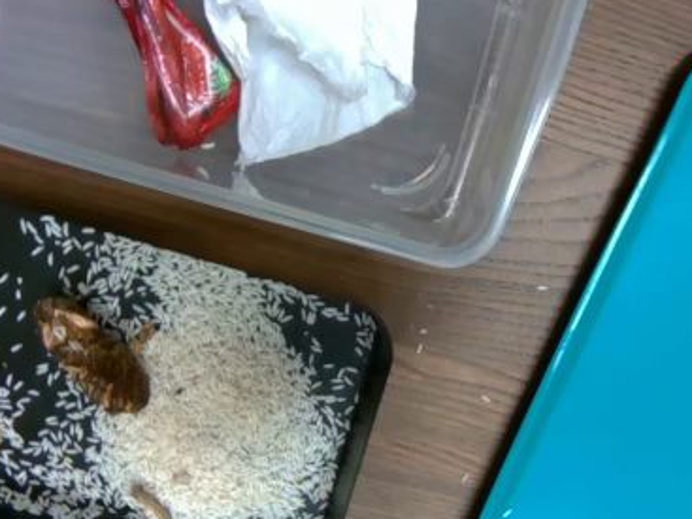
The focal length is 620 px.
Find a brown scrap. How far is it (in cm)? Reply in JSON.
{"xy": [100, 365], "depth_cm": 30.4}
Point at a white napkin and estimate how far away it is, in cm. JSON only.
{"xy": [313, 44], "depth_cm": 26.4}
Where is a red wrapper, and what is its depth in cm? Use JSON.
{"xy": [193, 87], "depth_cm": 27.6}
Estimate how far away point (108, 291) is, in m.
0.317
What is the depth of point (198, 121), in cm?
27.9
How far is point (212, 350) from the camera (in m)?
0.324
